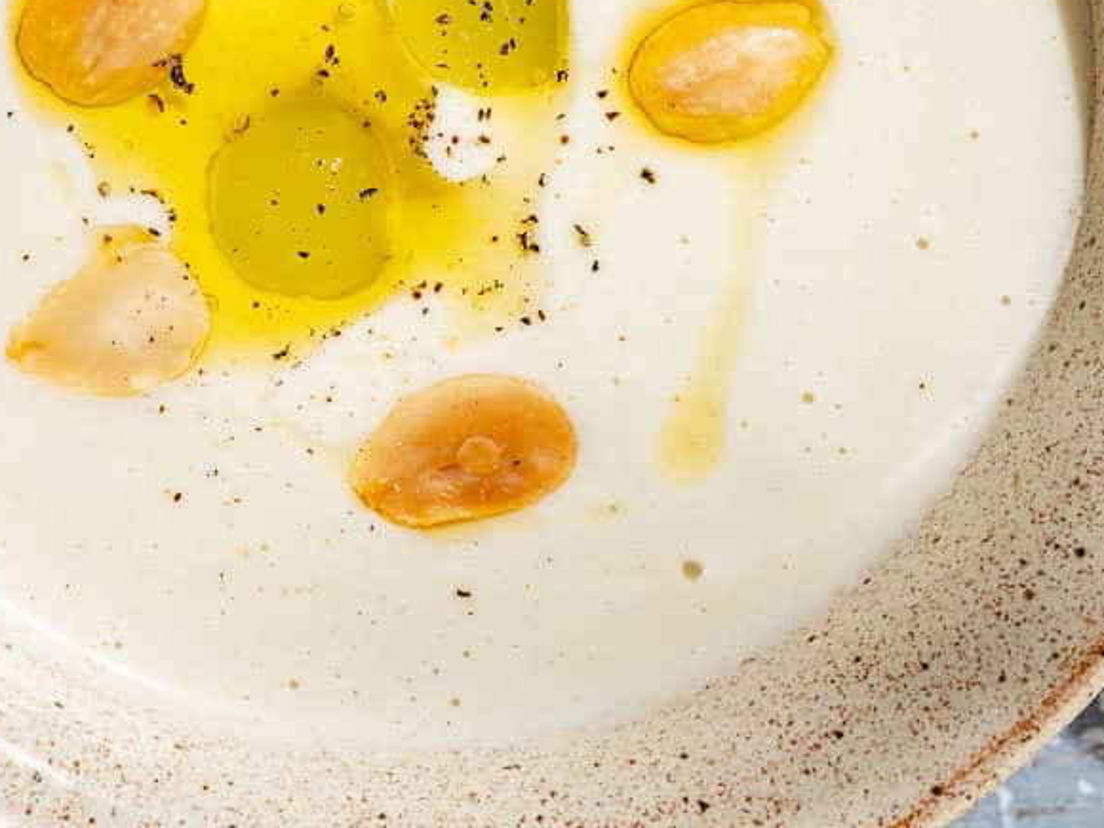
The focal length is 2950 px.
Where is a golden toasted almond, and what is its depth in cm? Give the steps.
Position in the image: (465, 452)
Opposite edges: (351, 480), (573, 425)
Span in the image = √((573 - 351)² + (480 - 425)²) = 229 px
Physical span ≈ 2.1 cm
Distance = focal length × physical span / span in the image = 2950 × 2.1 / 229 = 27.1 cm
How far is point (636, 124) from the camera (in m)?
0.273
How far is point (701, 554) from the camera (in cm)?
27.3
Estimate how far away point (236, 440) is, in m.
0.272
